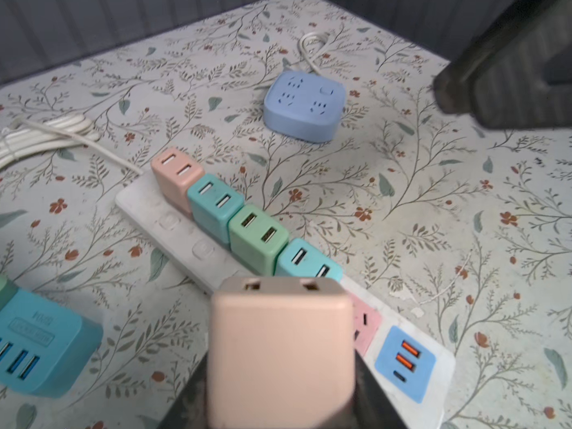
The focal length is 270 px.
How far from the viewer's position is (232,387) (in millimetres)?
72

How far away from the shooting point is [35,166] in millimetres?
298

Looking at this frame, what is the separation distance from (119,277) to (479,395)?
0.31 meters

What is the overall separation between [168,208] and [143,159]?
105 millimetres

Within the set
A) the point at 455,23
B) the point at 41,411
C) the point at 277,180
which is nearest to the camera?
the point at 41,411

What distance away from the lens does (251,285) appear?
85 mm

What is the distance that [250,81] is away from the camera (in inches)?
16.32

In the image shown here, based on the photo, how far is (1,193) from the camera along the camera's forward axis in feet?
0.91

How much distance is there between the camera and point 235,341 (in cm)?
7.3

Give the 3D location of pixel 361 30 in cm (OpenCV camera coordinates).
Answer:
(14.5, -33.4, 52.9)

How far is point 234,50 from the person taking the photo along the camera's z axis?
457 millimetres

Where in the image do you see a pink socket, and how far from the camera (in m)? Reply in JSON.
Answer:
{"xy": [365, 328], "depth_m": 0.206}

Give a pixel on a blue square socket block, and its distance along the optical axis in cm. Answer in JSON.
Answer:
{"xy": [305, 103], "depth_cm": 34.5}

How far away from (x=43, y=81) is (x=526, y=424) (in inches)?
24.92

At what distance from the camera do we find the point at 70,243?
254 mm

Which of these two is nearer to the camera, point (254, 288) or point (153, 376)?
point (254, 288)

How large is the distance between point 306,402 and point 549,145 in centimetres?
49.2

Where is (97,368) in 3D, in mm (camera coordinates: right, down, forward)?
(-141, 107, 204)

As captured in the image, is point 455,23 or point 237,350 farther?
point 455,23

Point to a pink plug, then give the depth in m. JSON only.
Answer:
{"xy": [280, 345], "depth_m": 0.072}
